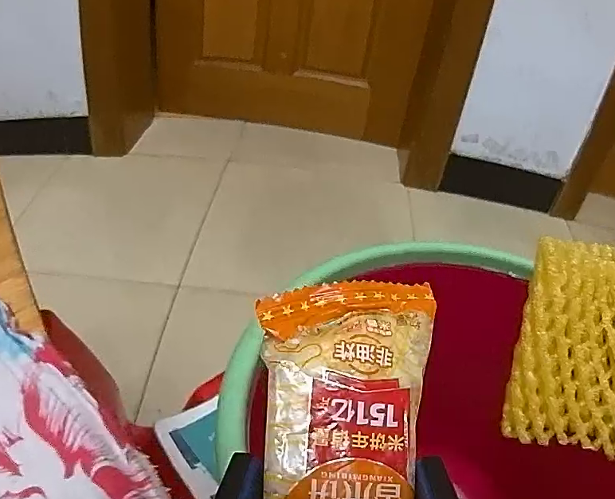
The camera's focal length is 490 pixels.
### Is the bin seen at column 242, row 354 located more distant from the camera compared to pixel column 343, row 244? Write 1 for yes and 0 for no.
0

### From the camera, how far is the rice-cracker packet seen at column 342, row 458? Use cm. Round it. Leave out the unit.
10

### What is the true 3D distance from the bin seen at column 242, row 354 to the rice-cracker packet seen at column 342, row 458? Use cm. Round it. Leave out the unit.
12

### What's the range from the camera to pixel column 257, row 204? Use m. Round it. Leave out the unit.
1.21

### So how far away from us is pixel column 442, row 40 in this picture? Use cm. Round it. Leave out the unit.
110

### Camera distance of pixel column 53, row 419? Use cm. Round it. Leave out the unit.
16

